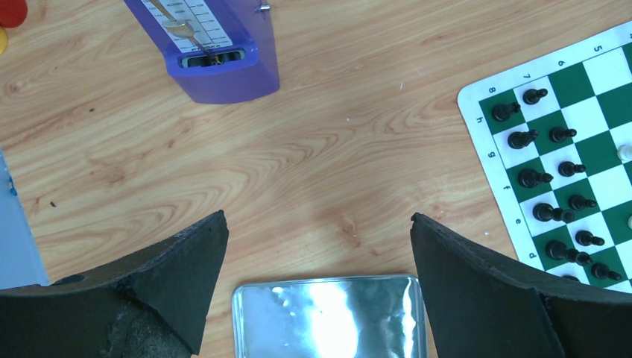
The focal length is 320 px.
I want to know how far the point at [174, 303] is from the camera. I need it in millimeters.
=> Approximately 94 millimeters.
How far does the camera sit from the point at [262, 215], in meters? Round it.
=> 0.34 meters or so.
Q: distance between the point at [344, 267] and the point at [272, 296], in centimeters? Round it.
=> ~8 centimeters
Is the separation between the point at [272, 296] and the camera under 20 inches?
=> Yes
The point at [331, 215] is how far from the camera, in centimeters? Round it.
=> The point at [331, 215] sits about 33 centimeters away.
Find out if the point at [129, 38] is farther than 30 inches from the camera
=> No
